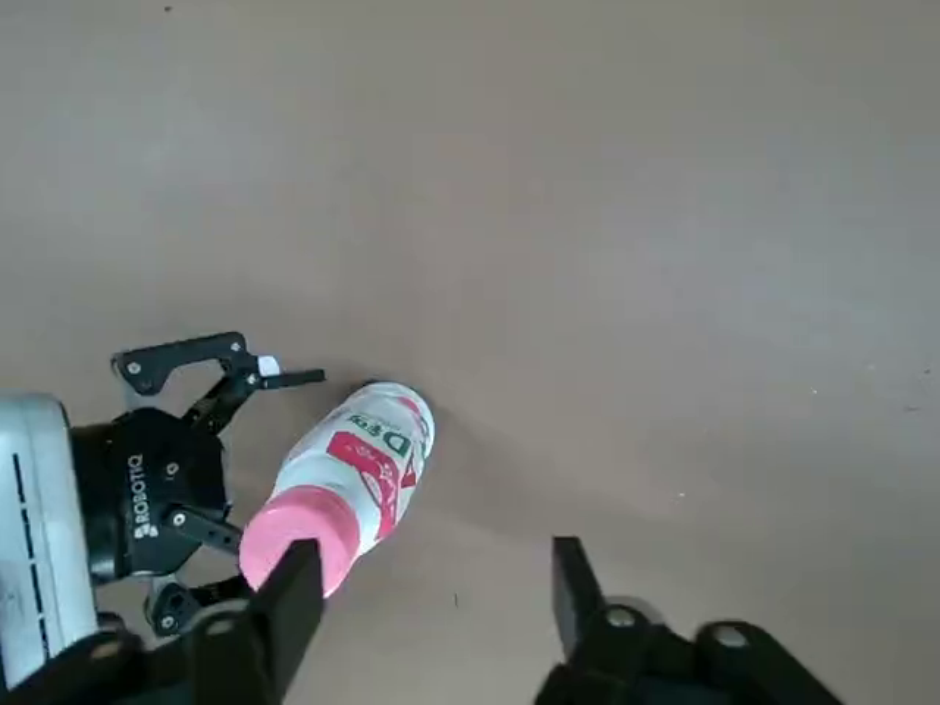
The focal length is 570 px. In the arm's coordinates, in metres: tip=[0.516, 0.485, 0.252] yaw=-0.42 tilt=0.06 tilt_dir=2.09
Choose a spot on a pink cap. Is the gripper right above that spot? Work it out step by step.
Pink cap: pixel (301, 513)
Spot straight below the gripper: (476, 405)
Gap right in the picture ≈ -0.052 m
Gap up in the picture ≈ -0.003 m
Picture right, in the arm's axes = (cos(yaw), sin(yaw)) = (cos(-0.42), sin(-0.42)) = (0.913, -0.408)
Picture up, in the arm's axes = (-sin(yaw), cos(yaw)) = (0.408, 0.913)
Move = gap right · picture right + gap up · picture up = -0.052 · (0.913, -0.408) + (-0.003) · (0.408, 0.913) = (-0.049, 0.018) m
Target = tip + move = (0.516, 0.485) + (-0.049, 0.018) = (0.467, 0.503) m
Distance to move = √((-0.049)² + 0.018²) = 0.052 m
Lined up (within 0.02 m)? 0.052 ≥ 0.02, so no
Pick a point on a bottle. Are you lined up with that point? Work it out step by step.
Bottle: pixel (347, 481)
Spot straight below the gripper: (476, 405)
Gap right in the picture ≈ -0.043 m
Gap up in the picture ≈ 0.001 m
Picture right, in the arm's axes = (cos(yaw), sin(yaw)) = (cos(-0.42), sin(-0.42)) = (0.913, -0.408)
Picture up, in the arm's axes = (-sin(yaw), cos(yaw)) = (0.408, 0.913)
Move = gap right · picture right + gap up · picture up = -0.043 · (0.913, -0.408) + 0.001 · (0.408, 0.913) = (-0.039, 0.018) m
Target = tip + move = (0.516, 0.485) + (-0.039, 0.018) = (0.477, 0.503) m
Distance to move = √((-0.039)² + 0.018²) = 0.043 m
Lined up (within 0.02 m)? 0.043 ≥ 0.02, so no
